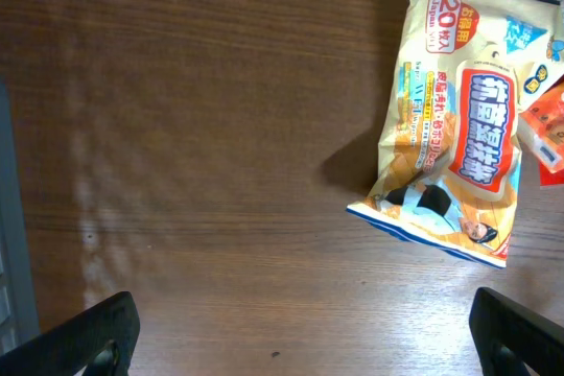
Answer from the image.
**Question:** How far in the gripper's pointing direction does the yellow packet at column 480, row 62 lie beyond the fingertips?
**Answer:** 168mm

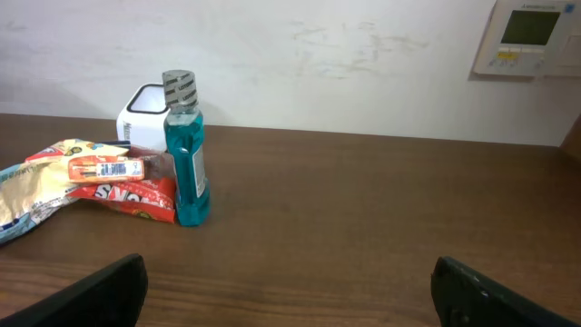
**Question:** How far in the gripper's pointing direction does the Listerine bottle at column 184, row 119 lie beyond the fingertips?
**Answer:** 220mm

